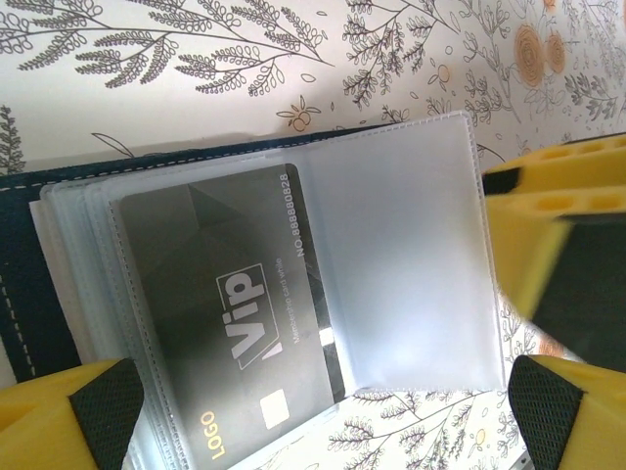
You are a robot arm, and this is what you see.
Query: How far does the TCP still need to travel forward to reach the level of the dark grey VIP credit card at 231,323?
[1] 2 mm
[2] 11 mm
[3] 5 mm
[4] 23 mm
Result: 4
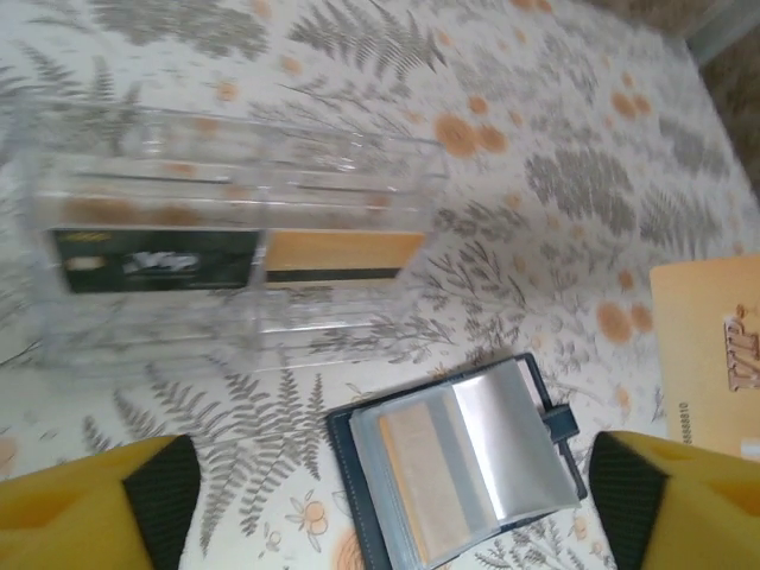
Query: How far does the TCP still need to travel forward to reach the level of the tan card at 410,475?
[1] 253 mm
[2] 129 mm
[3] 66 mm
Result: 2
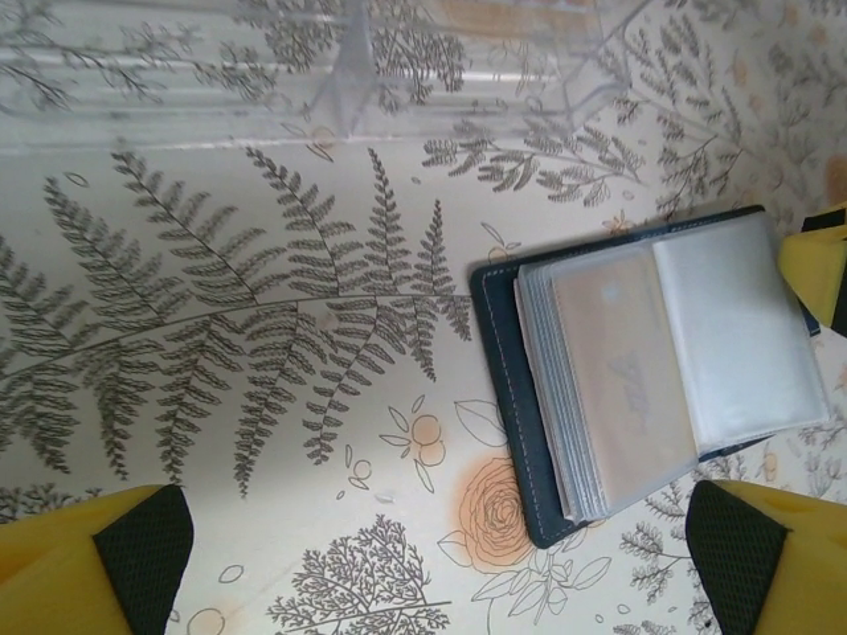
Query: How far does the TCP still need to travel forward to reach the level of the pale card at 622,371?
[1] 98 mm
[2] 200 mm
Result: 1
